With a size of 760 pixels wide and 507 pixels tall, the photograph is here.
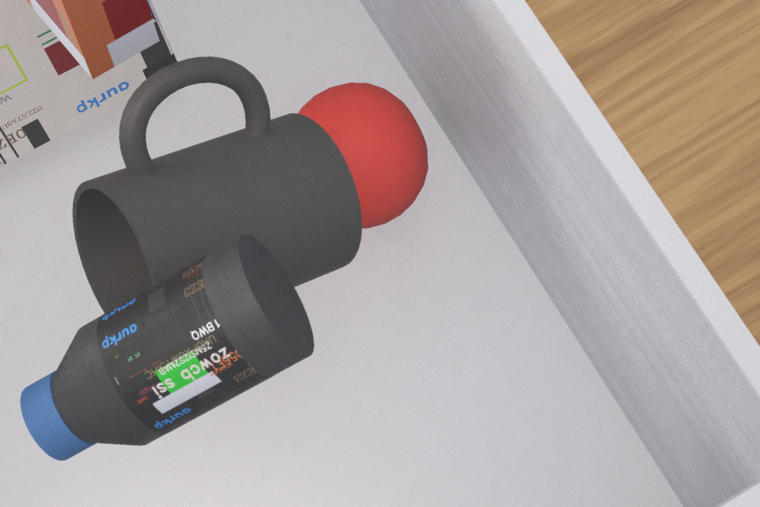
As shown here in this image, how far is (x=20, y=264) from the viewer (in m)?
0.63

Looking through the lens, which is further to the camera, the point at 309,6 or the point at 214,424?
the point at 309,6

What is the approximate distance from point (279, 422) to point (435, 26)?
183 mm

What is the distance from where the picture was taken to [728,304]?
0.45 m

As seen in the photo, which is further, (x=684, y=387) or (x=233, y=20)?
(x=233, y=20)

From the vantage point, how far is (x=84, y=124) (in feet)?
2.14

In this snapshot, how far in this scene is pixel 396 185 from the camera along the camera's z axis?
589 millimetres

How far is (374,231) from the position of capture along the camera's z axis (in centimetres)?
63.5

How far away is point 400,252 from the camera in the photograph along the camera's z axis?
2.075 ft

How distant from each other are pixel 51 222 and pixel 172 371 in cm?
19.5

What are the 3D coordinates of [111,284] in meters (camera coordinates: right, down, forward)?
(-0.108, 0.013, 0.561)

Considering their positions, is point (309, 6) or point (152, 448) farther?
point (309, 6)

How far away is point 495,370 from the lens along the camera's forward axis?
616 mm

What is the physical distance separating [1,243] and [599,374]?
27.5cm

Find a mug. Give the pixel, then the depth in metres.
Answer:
(215, 192), 0.522 metres

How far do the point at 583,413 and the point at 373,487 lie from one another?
0.10m

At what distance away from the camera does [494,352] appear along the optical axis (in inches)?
24.35

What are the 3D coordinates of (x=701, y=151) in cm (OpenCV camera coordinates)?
(14.9, -4.7, 65.0)
